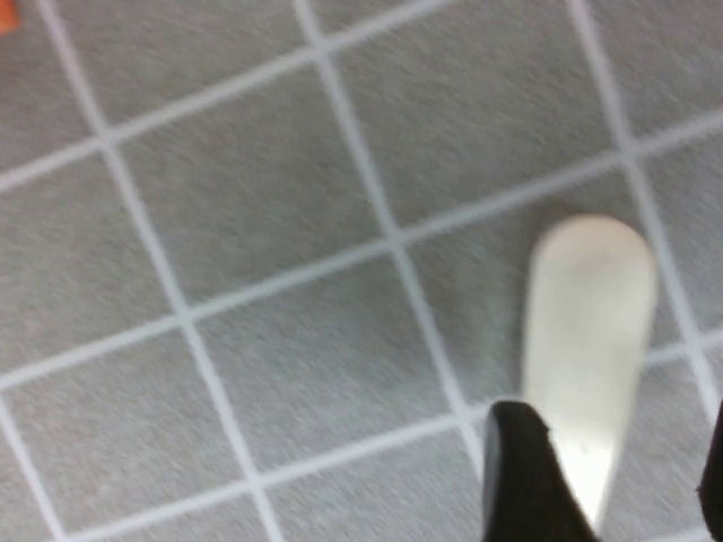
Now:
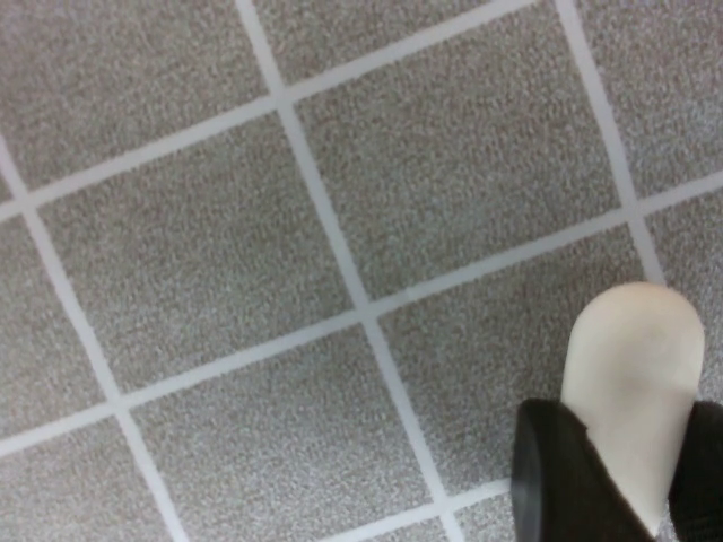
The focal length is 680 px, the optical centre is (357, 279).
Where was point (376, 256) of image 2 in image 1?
[403, 190]
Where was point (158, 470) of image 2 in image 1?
[218, 375]
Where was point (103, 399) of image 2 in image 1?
[171, 311]
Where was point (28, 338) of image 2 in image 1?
[110, 257]
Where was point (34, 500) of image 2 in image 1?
[111, 399]
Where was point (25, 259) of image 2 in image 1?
[105, 188]
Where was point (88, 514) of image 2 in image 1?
[157, 413]
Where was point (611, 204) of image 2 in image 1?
[608, 145]
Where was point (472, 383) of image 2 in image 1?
[489, 308]
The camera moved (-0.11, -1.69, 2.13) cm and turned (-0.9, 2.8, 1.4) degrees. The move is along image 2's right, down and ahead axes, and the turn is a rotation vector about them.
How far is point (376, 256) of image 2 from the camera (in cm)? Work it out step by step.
Same point in image 1: (403, 190)
Lens distortion: small
Corrected for the turn = (403, 190) rotated by (0.9, -2.8, -1.4) degrees = (367, 179)
Shift in y = 179 − 256 = -77 px
Pixels from centre = 179 − 279 = -100 px
Depth = (focal length × move down − pixels from centre × move ahead) / shift = (680 × (-1.69) − (-100) × 2.13) / (-77) = (-1149.2 − (-213)) / (-77) = -936.2 / (-77) = 12.2 cm
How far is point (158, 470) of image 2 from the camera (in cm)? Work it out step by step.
Same point in image 1: (218, 375)
Lens distortion: small
Corrected for the turn = (218, 375) rotated by (0.9, -2.8, -1.4) degrees = (186, 369)
Shift in y = 369 − 470 = -101 px
Pixels from centre = 369 − 279 = 90 px
Depth = (focal length × move down − pixels from centre × move ahead) / shift = (680 × (-1.69) − 90 × 2.13) / (-101) = (-1149.2 − 191.7) / (-101) = -1340.9 / (-101) = 13.3 cm
